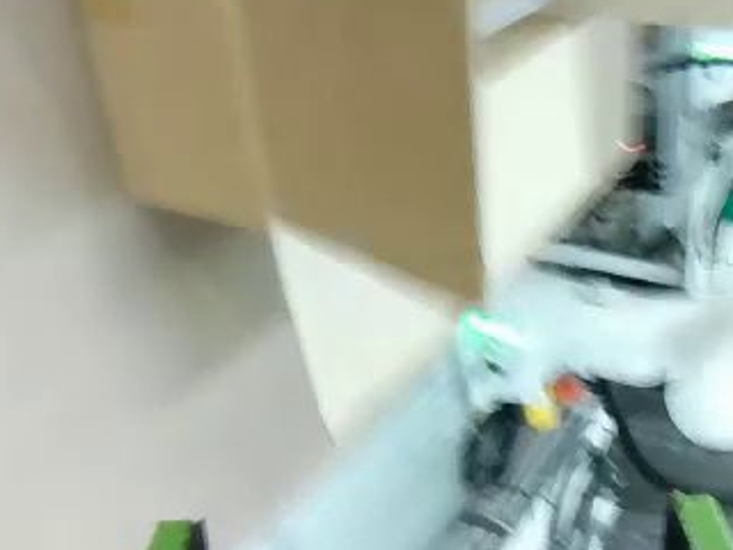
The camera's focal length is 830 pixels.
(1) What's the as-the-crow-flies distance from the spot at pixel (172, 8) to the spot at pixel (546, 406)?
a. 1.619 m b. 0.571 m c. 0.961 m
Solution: c
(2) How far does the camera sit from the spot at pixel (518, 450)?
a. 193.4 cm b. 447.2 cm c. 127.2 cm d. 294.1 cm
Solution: c
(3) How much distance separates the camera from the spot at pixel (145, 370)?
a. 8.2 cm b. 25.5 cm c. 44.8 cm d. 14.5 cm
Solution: c
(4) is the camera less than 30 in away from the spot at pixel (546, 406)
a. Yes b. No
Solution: b
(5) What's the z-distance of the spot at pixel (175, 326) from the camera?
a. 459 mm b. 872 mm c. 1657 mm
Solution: a
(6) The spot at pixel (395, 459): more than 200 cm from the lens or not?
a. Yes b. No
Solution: b
